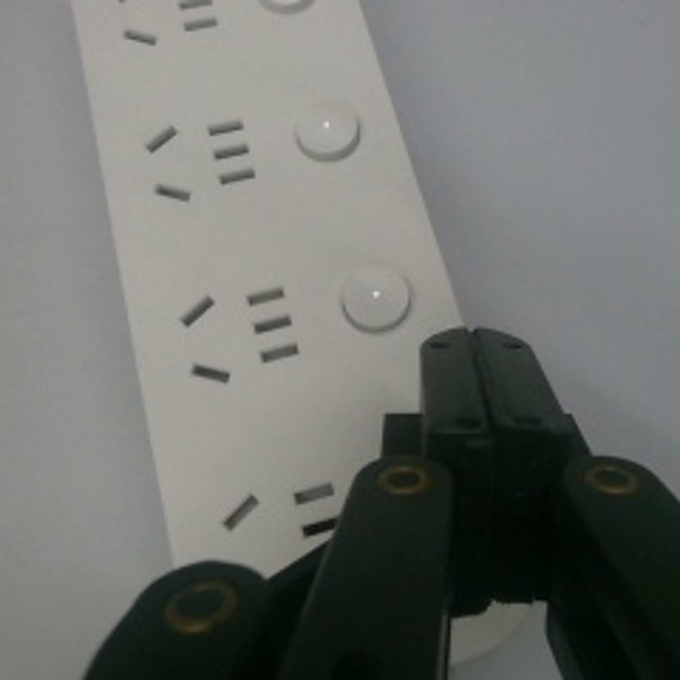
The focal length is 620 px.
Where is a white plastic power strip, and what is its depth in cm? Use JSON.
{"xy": [287, 284], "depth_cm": 12.8}
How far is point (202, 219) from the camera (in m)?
0.131
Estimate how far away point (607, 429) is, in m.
0.156
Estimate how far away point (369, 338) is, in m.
0.125
